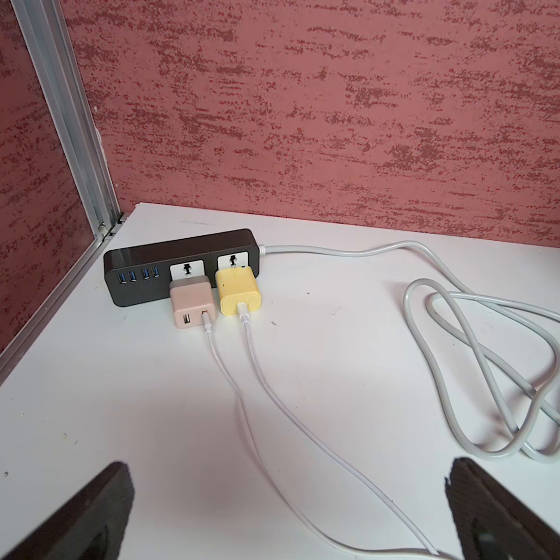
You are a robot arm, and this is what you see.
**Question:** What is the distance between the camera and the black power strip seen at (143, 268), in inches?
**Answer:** 12.8

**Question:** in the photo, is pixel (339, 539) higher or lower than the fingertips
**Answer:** lower

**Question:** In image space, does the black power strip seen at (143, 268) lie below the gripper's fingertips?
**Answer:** no

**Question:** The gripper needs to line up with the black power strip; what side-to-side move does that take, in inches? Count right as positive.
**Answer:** -5.8

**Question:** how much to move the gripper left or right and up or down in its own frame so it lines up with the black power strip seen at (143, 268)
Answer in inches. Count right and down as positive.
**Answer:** (-5.8, 1.6)

